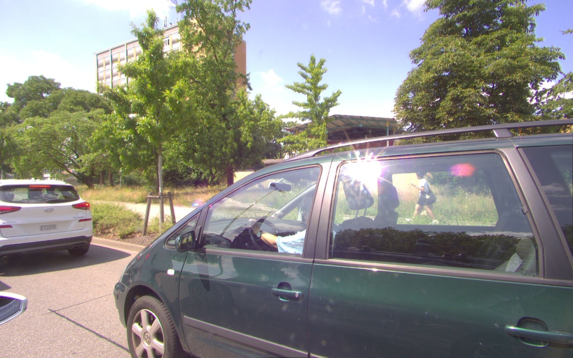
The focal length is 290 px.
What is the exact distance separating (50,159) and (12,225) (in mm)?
31085

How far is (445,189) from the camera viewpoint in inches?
57.0

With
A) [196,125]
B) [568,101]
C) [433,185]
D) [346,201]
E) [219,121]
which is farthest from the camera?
[568,101]

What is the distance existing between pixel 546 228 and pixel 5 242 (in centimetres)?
731

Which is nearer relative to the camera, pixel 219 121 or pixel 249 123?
pixel 219 121

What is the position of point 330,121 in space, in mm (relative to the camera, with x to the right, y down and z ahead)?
(2429, -3360, 16304)

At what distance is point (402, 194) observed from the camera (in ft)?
4.77

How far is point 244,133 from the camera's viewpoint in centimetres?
1899

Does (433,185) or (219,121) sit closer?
(433,185)

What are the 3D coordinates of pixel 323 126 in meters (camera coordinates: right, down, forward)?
(1.99, -3.05, 16.06)

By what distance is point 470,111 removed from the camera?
1201cm

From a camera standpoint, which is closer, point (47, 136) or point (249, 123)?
point (249, 123)

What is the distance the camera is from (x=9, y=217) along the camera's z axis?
198 inches

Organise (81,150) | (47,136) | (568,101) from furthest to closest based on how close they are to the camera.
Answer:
(81,150)
(47,136)
(568,101)

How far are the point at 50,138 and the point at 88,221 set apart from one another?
87.5 ft

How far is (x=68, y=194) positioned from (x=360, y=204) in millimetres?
7043

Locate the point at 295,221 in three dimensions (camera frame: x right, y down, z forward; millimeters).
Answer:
(103, 416, 3441)

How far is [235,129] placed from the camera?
2136 cm

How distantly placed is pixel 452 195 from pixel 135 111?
25.2 feet

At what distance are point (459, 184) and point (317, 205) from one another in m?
0.91

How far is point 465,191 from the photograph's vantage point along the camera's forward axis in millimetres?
1309

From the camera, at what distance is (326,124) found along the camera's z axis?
54.3 ft

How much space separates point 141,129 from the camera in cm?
701
